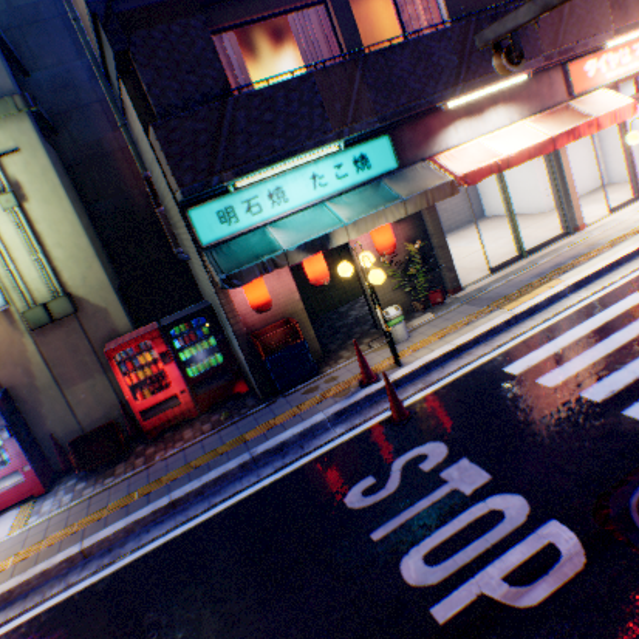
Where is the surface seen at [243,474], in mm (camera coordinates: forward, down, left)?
(8135, 2474, 1219)

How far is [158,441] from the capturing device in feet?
33.5

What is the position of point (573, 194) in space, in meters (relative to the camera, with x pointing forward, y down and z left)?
(12.30, -3.19, -6.41)

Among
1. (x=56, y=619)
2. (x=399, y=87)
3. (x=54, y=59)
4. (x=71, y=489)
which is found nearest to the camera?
(x=56, y=619)

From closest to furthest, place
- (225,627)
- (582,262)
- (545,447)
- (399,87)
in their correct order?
1. (225,627)
2. (545,447)
3. (399,87)
4. (582,262)

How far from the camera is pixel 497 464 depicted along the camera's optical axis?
6.14 metres

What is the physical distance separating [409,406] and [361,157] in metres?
5.04

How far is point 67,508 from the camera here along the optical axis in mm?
8904

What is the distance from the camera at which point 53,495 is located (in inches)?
380

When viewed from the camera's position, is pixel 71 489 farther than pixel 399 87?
Yes

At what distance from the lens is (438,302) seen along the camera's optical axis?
11.4 metres

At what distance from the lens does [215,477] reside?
26.3ft

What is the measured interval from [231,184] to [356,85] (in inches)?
112

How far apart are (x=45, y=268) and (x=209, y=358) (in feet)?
12.3

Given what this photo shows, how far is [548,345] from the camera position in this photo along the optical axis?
834 centimetres

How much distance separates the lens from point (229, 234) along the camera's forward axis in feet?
30.4

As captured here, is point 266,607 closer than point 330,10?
Yes

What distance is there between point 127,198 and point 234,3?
571cm

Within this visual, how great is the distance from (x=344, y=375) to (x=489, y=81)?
645 cm

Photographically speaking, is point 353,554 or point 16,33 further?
point 16,33

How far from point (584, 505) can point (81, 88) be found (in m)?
13.3

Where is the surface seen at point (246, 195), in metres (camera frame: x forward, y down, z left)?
(9.25, -2.35, 1.37)

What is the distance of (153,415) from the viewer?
10.3 m
